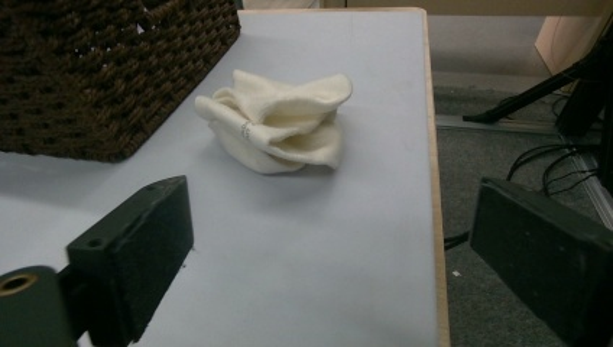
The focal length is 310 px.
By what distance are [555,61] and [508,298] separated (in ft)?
3.921

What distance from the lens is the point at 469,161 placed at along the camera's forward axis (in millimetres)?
1068

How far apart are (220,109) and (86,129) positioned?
94 millimetres

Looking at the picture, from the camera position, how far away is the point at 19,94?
7.76 inches

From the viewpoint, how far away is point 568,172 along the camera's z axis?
0.975 meters

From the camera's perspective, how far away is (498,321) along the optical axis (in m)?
0.684

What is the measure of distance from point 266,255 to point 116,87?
15.8 cm

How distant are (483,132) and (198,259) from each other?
1255 millimetres

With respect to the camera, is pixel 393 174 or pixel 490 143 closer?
pixel 393 174

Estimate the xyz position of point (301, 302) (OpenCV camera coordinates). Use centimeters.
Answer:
(-0.2, 5.8, 14.1)

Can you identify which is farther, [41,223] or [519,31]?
[519,31]

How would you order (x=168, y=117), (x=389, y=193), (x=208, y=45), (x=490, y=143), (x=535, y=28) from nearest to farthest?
1. (x=389, y=193)
2. (x=168, y=117)
3. (x=208, y=45)
4. (x=490, y=143)
5. (x=535, y=28)

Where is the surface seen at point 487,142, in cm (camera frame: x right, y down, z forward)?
(66.1, -11.6, 112.8)

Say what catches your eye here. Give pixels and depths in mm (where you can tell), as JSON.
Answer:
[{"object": "cream sock", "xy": [279, 123]}, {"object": "bench", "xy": [347, 239], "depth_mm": 163}, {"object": "wicker basket", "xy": [109, 80], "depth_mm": 208}]

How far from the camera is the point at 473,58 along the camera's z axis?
1589 millimetres

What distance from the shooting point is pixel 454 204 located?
3.102 ft

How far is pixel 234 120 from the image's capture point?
184 mm

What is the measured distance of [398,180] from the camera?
0.189 m
